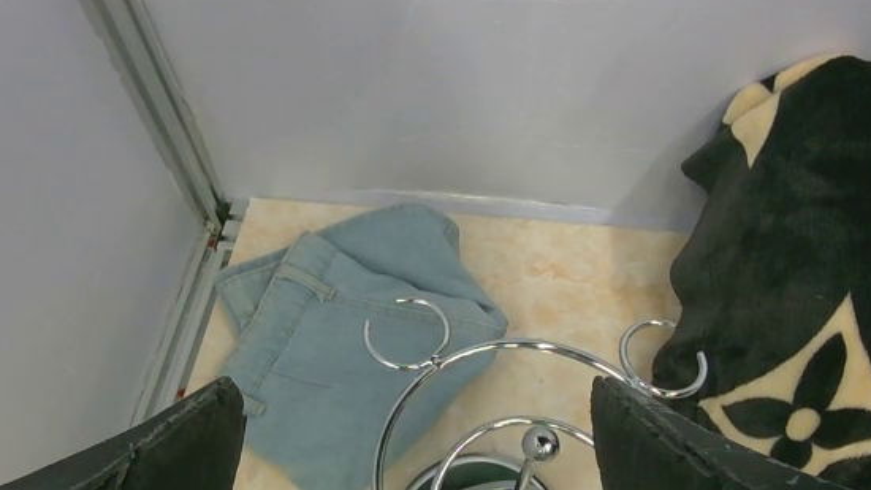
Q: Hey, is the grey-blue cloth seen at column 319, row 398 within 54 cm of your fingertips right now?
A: yes
